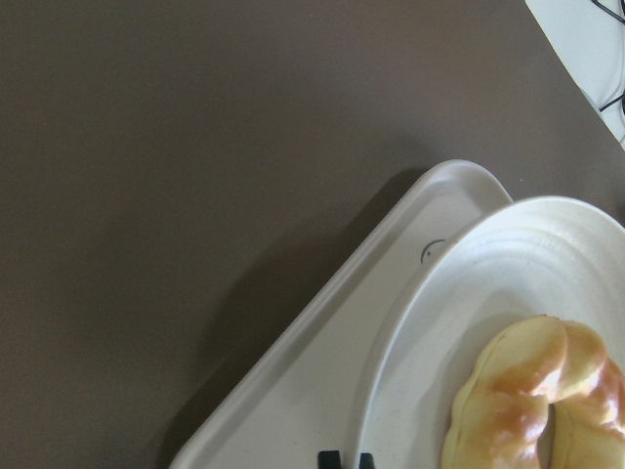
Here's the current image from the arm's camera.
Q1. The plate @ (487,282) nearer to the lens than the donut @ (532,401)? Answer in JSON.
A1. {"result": false}

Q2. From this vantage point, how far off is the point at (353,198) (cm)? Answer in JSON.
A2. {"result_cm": 23.0}

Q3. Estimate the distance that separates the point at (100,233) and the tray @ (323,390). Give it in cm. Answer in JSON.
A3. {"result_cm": 11.4}

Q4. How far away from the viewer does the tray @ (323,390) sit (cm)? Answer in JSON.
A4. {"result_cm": 20.2}

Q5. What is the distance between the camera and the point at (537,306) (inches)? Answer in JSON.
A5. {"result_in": 8.5}

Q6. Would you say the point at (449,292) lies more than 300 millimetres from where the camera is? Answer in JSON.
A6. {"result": false}

